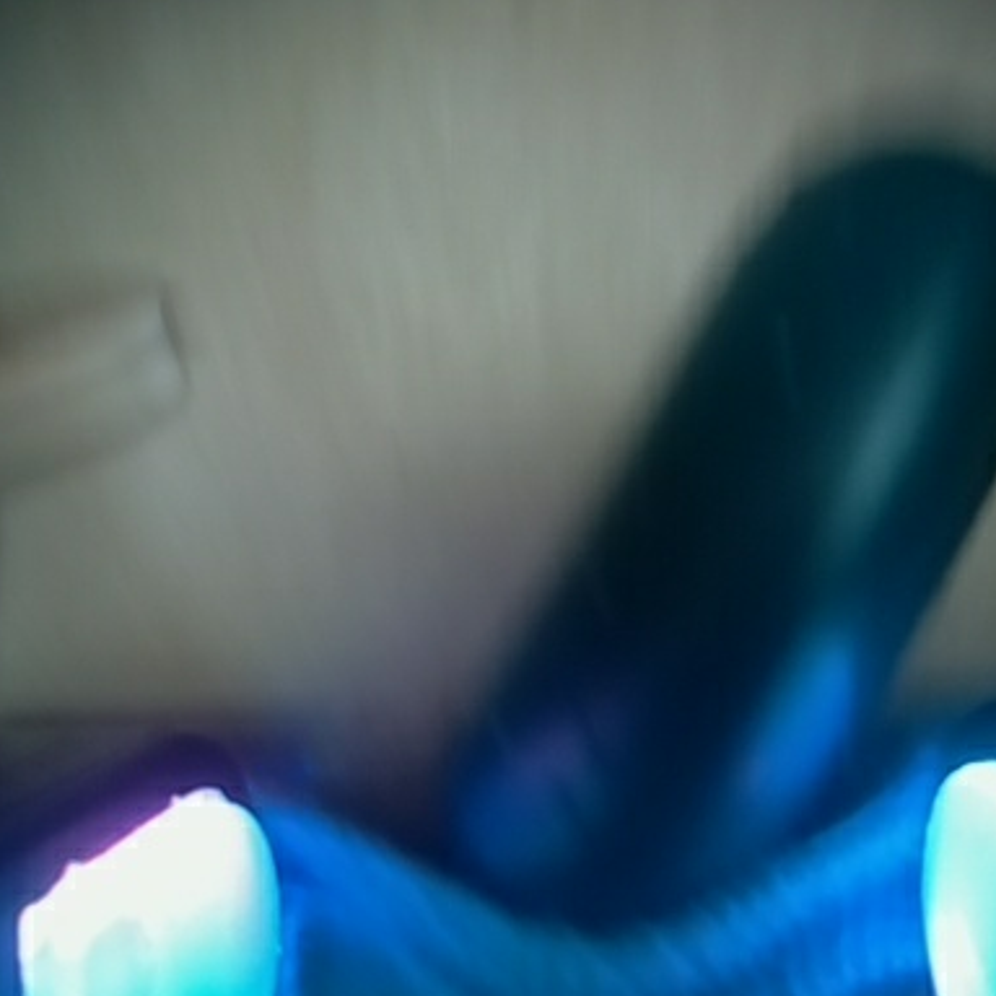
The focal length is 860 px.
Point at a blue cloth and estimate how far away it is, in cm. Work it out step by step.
Position in the image: (782, 986)
Edge pixels: (291, 928), (919, 928)
Size in pixels = 919 - 291 = 628 px
Physical size ≈ 5.9 cm
Depth = focal length · physical size / size in pixels = 860 · 5.9 / 628 = 8.1 cm
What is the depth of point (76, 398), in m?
0.072
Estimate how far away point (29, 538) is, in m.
0.074
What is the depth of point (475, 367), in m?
0.077
